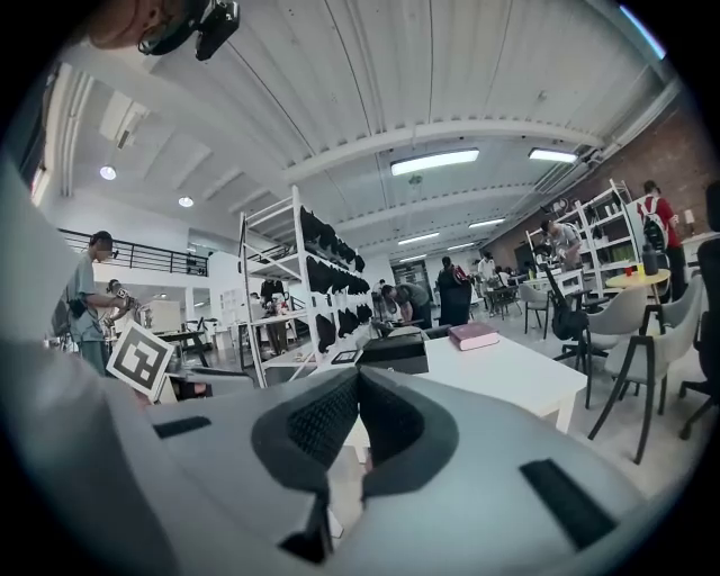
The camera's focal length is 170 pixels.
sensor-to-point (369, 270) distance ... 4.43 metres
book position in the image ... (474, 334)
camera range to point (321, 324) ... 1.08 metres
